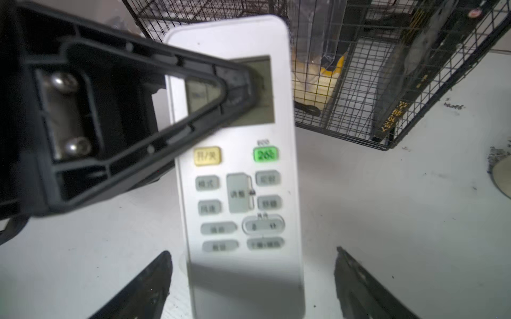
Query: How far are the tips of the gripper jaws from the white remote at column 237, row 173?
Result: About 47 mm
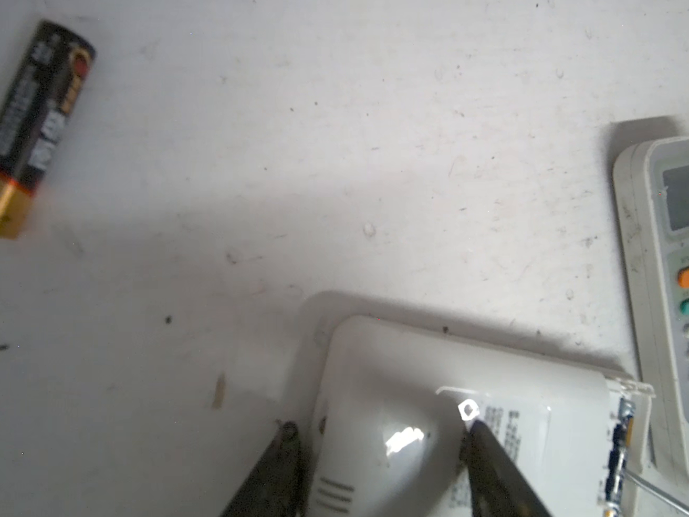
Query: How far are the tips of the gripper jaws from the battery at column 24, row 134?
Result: About 103 mm
